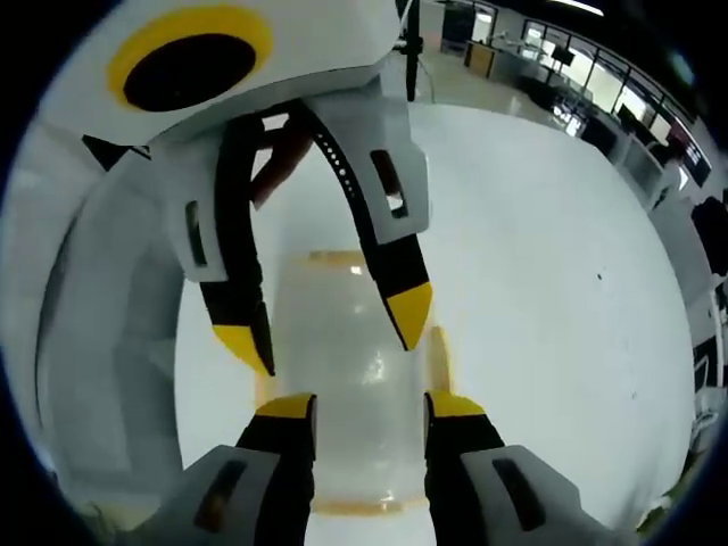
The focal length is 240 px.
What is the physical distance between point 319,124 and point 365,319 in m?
0.180

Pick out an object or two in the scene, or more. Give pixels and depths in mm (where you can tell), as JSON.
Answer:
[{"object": "yellow latch", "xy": [439, 347], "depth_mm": 210}, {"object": "chair", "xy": [97, 341]}, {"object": "container", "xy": [341, 387], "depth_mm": 195}]

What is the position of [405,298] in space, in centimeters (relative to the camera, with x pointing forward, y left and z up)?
(10.4, -1.6, -0.8)

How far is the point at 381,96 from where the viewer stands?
0.199 ft

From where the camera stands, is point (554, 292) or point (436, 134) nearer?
point (554, 292)

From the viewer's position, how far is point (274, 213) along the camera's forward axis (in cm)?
28.5

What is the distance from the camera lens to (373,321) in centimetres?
22.2

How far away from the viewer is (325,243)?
261 millimetres

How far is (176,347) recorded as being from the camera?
0.204 meters

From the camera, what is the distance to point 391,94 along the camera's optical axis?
2.41 inches

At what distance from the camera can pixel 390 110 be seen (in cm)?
6.4

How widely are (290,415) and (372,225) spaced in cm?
8.1

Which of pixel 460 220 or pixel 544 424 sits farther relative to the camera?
pixel 460 220

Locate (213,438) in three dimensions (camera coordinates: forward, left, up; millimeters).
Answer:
(164, 156, -159)

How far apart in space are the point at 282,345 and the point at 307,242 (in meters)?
0.116

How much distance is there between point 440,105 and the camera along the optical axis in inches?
17.97

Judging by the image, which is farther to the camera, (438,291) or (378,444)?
(438,291)

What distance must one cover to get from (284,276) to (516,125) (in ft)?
2.174
